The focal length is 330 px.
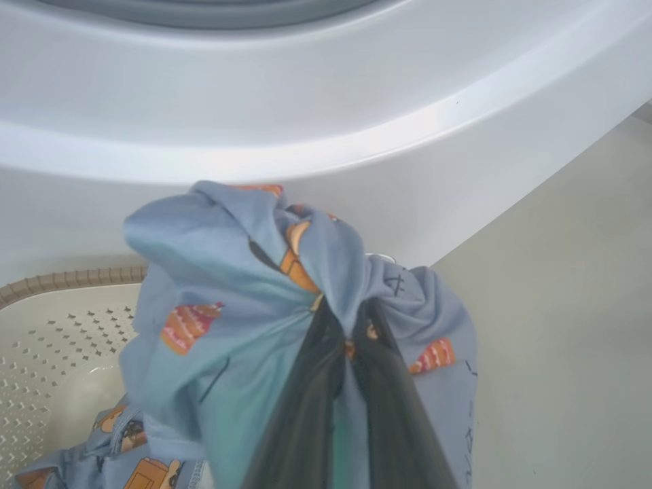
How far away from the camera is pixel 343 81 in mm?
163

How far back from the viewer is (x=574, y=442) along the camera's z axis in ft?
1.45

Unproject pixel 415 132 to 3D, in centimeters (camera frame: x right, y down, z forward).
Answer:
(5.3, -6.7, 19.5)

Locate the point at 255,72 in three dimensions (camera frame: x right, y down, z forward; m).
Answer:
(-0.032, -0.079, 0.153)

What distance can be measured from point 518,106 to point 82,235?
278mm

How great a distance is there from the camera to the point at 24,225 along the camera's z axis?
0.21 m

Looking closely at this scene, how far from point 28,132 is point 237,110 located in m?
0.10

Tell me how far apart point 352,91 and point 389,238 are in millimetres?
147

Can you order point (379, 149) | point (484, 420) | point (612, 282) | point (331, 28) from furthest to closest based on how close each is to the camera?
point (612, 282) → point (484, 420) → point (379, 149) → point (331, 28)

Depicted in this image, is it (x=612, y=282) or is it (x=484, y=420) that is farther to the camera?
(x=612, y=282)

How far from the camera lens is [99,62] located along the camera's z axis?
0.460ft

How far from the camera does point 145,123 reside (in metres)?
0.17

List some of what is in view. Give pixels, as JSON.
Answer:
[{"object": "clothes", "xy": [230, 298]}, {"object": "basket", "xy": [26, 327]}]

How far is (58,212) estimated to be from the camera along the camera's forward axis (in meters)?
0.20

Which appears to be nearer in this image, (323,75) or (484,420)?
(323,75)

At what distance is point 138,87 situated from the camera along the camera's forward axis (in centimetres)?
15.1

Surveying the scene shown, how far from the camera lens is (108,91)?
0.15m

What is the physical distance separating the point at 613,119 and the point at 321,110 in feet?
0.60
